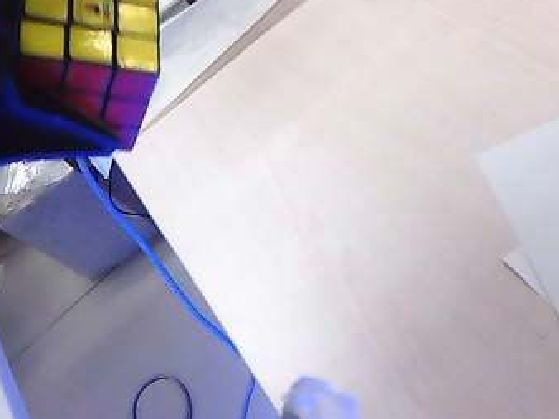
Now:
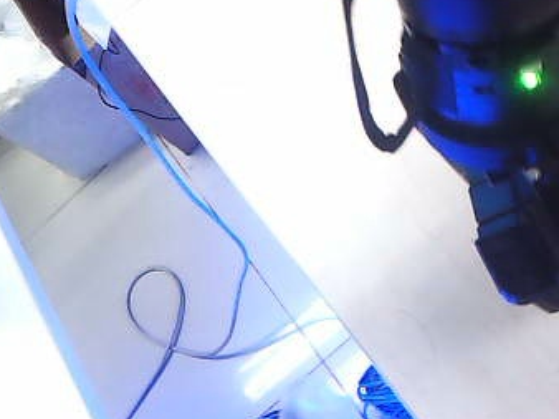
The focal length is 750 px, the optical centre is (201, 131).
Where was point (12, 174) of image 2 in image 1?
[23, 271]
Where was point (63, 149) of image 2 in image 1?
[74, 250]
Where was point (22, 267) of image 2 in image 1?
[13, 404]
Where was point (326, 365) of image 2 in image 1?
out of view
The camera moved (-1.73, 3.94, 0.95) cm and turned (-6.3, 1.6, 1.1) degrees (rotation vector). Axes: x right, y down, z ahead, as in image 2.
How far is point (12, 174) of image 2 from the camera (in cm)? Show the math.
Same point in image 1: (23, 271)
Lens distortion: small
With the camera's turn undone = (23, 271) rotated by (6.3, -1.6, -1.1) degrees = (5, 191)
Disparity in y = 191 − 174 = 17 px
Pixels from centre = 191 − 131 = 60 px
Depth = (focal length × move down − pixels from centre × move ahead) ÷ disparity = (750 × 3.94 − 60 × 0.95) ÷ 17 = (2955 − 57) ÷ 17 = 2898 ÷ 17 = 170.5 cm
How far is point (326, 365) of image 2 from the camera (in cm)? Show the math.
Same point in image 1: out of view, so can't triangulate
Depth ≈ 115.6 cm
